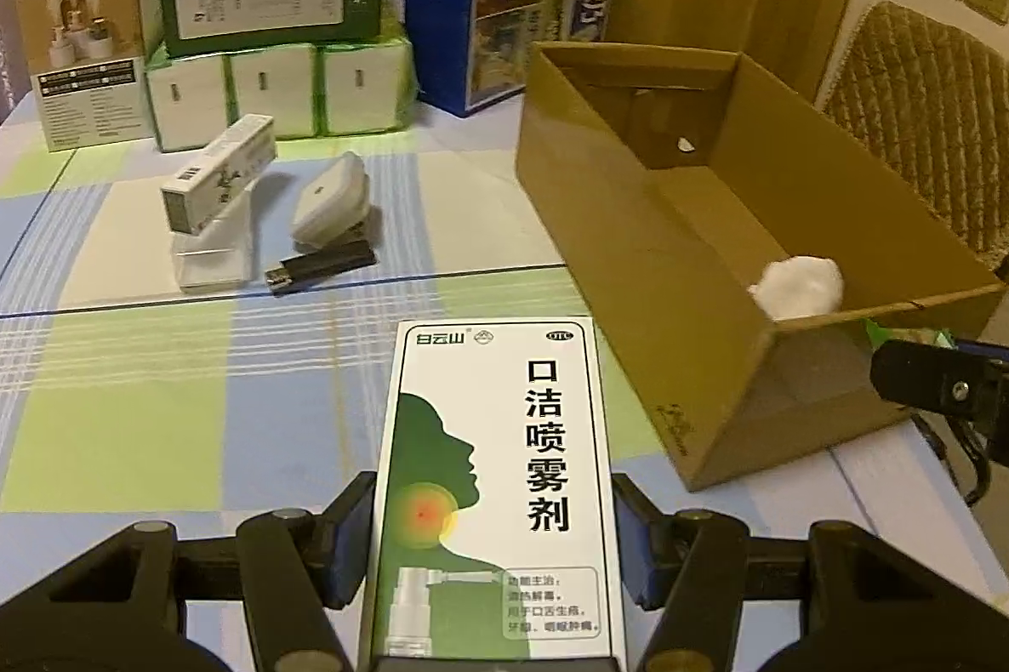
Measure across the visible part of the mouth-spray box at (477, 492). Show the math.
Physical span ≈ 5.3 cm
Opposite edges: (375, 495), (612, 490)
Span in pixels = √((612 − 375)² + (495 − 490)²) = 237 px
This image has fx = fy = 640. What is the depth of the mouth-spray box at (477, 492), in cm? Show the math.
Distance from the camera = focal length × physical span / span in pixels = 640 × 5.3 / 237 = 14.3 cm
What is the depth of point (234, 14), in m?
0.476
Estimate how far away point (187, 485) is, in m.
0.314
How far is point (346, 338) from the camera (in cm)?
40.7
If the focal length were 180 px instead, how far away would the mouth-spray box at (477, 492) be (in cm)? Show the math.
Distance from the camera = focal length × physical span / span in pixels = 180 × 5.3 / 237 = 4.0 cm
